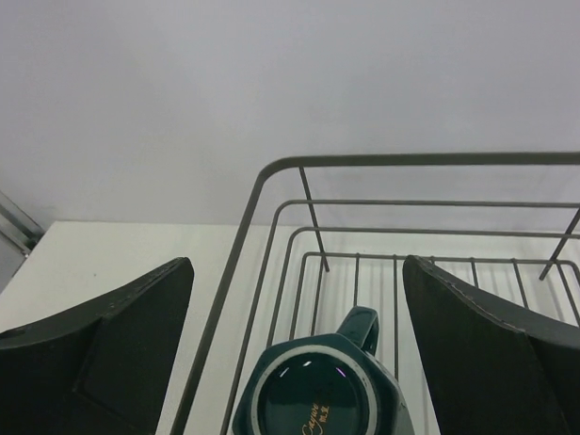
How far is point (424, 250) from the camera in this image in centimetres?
32.6

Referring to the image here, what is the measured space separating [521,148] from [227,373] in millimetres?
277

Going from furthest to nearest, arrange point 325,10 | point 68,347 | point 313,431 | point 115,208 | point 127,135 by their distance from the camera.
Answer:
point 115,208, point 127,135, point 325,10, point 313,431, point 68,347

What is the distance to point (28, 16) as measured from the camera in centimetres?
25.1

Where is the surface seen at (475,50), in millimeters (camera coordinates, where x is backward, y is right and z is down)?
(-219, 111, -101)

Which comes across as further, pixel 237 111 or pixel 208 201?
pixel 208 201

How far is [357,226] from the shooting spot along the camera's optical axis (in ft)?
1.164

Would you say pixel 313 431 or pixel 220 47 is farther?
pixel 220 47

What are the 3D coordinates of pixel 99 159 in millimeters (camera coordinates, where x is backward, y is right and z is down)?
(-351, -182, -55)

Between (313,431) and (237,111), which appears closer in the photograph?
(313,431)

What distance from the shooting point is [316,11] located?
0.218 metres

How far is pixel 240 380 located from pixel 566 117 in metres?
0.294

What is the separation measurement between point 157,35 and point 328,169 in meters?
0.160

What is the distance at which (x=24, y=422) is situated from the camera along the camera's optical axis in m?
0.064

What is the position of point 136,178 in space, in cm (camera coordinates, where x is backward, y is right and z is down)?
(-36.4, -15.2, -3.9)

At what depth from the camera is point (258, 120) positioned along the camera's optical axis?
0.936 ft

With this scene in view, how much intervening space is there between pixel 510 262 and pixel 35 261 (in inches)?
18.79

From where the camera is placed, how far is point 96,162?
0.355 metres

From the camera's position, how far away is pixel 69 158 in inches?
14.06

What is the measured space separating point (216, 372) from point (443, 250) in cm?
21.7

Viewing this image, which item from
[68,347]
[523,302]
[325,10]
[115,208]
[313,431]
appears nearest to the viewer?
[68,347]

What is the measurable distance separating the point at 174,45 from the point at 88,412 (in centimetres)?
23.6

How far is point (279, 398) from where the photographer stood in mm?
140
